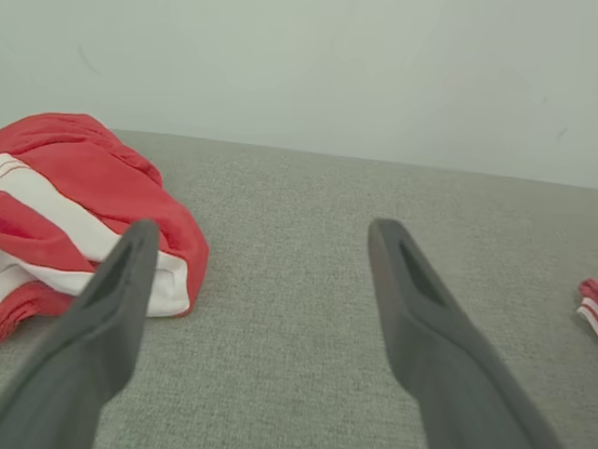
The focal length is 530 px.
How far off is the spot at pixel (229, 57) from whoever took this picture? Use inches. No need to be exact.
=> 24 inches.
How far off is the spot at pixel (459, 251) from whoever took this picture? Use inches. No need to be exact.
=> 13 inches.
How far off is the spot at pixel (66, 448) from whoever took this picture? Use inches. No need to be exact.
=> 3 inches.
How far off is the spot at pixel (55, 225) from whoever took this picture? Use inches. No need to be exact.
=> 9 inches.
How far off is the spot at pixel (2, 177) from whoever took this picture? Use inches. No need to be exact.
=> 11 inches.
How far off is the spot at pixel (342, 274) from whoever took this picture? Use inches. No need to be exact.
=> 12 inches.
Quick one: depth of the spot at pixel (406, 210)? Use inches. No need to be exact.
=> 15 inches.
How far is it from the spot at pixel (2, 177) over to the spot at pixel (55, 225)? Use inches. No need to be exact.
=> 3 inches.
